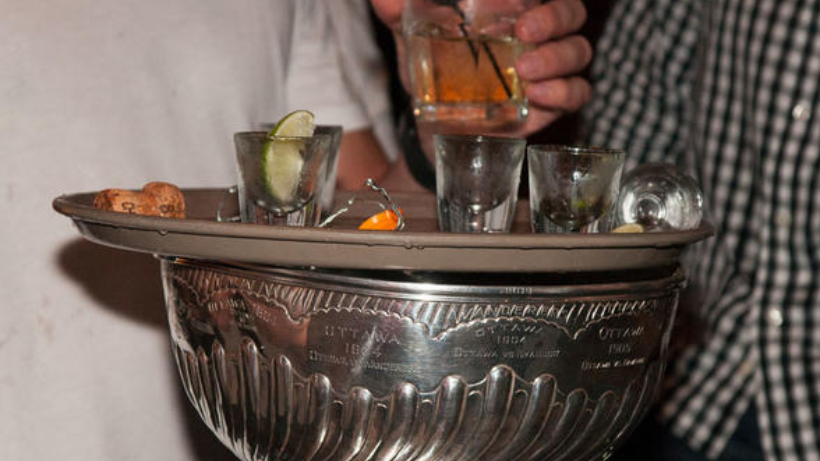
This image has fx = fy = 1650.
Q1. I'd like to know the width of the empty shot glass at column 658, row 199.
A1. approx. 0.048 m

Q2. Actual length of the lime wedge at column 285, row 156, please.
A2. approx. 0.048 m

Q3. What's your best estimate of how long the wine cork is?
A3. approx. 0.048 m

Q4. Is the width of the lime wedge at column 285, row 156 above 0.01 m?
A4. yep

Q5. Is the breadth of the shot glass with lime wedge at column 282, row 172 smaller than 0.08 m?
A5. yep

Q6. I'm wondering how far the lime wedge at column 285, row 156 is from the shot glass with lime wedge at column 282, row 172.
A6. approx. 0.008 m

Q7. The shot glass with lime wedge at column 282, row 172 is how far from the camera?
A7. approx. 0.868 m

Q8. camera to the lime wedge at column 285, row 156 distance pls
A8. approx. 0.867 m

